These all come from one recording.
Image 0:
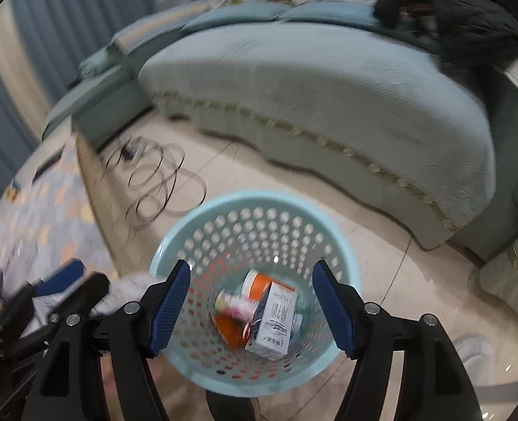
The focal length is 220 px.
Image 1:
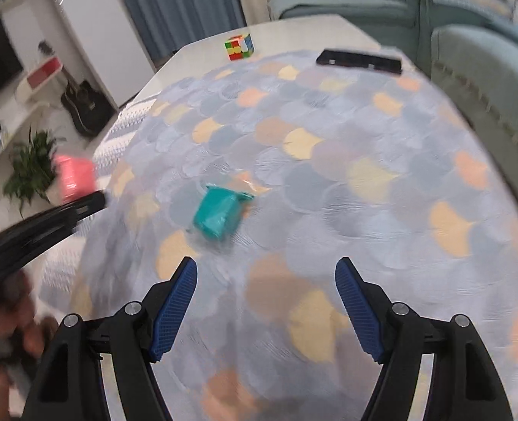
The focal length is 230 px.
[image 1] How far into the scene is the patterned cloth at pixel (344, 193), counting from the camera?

209 mm, roughly.

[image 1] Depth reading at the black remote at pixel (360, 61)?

That's 339 mm.

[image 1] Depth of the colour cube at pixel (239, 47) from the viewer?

Approximately 476 mm.

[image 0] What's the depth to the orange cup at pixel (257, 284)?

Estimated at 368 mm.

